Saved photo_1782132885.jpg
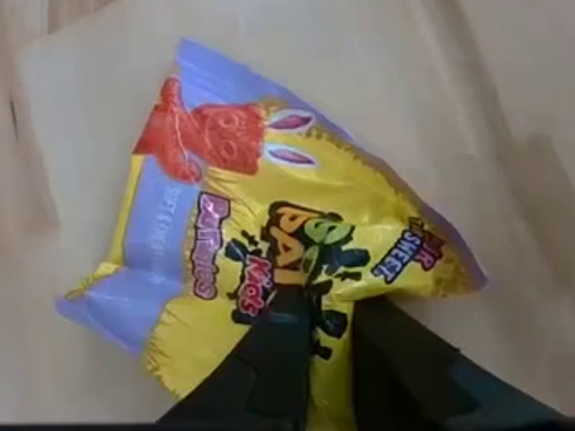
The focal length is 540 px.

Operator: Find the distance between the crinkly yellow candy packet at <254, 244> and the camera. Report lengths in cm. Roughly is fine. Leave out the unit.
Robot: 10
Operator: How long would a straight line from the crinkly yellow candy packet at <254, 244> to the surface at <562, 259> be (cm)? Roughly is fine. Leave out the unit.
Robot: 6
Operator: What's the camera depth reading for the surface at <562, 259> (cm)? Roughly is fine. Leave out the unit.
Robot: 10
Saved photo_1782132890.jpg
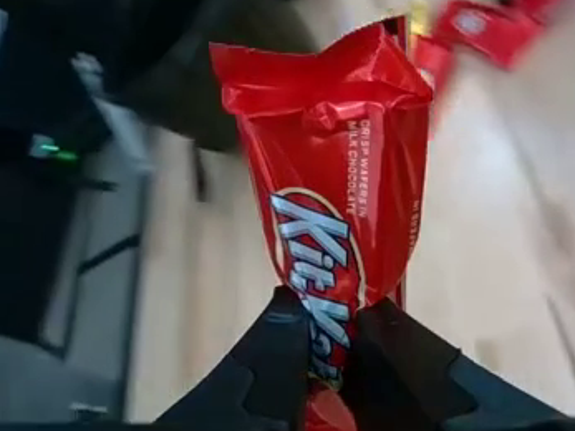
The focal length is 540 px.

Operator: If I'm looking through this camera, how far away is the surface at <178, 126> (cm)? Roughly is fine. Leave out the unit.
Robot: 46
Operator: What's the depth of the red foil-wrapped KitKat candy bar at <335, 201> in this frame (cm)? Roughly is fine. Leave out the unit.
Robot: 9
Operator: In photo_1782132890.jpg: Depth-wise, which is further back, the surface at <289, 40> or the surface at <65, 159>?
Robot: surface at <65, 159>
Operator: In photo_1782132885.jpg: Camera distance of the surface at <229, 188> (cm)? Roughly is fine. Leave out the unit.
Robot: 10
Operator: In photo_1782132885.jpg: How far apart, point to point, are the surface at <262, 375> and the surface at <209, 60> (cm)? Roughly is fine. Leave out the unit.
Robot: 7
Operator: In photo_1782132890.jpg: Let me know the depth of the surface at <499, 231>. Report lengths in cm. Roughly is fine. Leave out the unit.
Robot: 32
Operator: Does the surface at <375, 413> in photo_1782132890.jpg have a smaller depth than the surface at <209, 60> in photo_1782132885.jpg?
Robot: yes
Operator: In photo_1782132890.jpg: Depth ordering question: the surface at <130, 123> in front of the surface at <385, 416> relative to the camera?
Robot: no
